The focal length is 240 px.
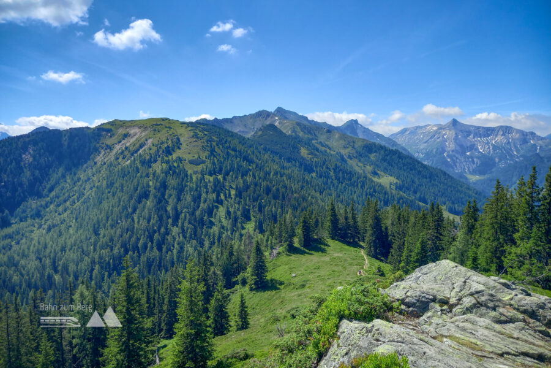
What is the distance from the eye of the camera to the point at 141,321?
31828 millimetres

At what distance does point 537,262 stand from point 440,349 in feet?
112

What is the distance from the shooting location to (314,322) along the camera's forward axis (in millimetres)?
22078

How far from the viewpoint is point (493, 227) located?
43375 mm

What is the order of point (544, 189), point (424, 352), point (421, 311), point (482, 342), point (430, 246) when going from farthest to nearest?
point (430, 246) > point (544, 189) > point (421, 311) > point (482, 342) > point (424, 352)

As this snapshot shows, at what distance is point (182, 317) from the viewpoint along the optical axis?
27.5m

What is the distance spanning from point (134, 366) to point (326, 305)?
89.8 feet

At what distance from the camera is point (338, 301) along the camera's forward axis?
2133 centimetres

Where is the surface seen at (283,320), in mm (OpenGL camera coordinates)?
(1487, -26466, -46031)

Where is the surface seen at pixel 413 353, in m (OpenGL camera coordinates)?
(7.46, -9.15, -12.80)

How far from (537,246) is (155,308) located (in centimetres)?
8878

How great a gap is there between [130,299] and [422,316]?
33.8 meters

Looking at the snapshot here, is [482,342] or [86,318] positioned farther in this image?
[86,318]

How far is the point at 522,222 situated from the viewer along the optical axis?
37.7 m

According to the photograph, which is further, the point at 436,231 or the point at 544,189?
the point at 436,231

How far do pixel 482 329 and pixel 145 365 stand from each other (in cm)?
3823

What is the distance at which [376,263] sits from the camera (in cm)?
7156

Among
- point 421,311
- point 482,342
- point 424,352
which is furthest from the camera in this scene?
point 421,311

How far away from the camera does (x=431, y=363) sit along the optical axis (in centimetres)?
1207

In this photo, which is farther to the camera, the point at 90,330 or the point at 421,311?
the point at 90,330

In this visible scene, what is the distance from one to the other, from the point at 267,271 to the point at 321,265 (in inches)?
692

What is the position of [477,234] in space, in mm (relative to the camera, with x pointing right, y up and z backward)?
(42094, -10539, -49438)

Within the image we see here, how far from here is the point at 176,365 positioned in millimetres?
27375
